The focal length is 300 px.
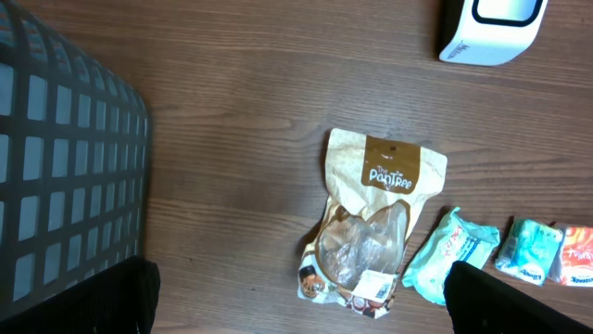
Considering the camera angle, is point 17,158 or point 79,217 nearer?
point 17,158

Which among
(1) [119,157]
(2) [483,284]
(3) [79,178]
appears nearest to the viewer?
(2) [483,284]

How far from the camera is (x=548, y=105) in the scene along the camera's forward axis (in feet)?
1.299

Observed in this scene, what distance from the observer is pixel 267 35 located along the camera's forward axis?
391mm

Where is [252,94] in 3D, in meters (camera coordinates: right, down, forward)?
(-0.059, -0.096, 0.392)

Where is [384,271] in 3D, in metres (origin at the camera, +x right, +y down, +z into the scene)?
(0.107, 0.128, 0.370)

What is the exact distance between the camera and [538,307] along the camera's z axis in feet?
0.212

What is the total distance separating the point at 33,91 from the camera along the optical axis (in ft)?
0.570

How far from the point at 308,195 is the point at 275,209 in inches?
1.82

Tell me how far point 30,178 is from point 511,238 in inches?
19.27

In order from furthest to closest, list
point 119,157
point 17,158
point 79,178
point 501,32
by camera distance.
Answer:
1. point 501,32
2. point 119,157
3. point 79,178
4. point 17,158

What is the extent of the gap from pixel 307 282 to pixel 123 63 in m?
0.363

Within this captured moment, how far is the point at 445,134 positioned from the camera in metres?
0.396

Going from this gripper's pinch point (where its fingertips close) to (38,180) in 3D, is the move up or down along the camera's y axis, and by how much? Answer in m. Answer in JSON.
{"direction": "up", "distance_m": 0.026}

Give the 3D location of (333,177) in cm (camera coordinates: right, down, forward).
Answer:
(4.3, 1.2, 36.7)

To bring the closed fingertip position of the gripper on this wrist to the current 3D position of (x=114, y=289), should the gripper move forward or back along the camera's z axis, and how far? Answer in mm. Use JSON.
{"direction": "back", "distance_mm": 18}

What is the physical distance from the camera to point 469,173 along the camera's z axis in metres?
0.397

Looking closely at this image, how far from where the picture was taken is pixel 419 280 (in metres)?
0.381

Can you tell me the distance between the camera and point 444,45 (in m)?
0.371

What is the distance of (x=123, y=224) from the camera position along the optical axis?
31.4 cm

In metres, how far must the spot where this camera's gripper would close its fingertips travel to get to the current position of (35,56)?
0.198

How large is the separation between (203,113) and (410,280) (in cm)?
34.5

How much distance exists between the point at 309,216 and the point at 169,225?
185 mm

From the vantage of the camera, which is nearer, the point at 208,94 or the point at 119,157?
the point at 119,157

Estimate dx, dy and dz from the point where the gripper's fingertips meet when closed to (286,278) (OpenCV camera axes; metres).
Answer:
(-0.013, 0.113, 0.303)

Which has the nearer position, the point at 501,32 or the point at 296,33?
the point at 501,32

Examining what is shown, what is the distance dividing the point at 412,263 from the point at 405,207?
0.081 meters
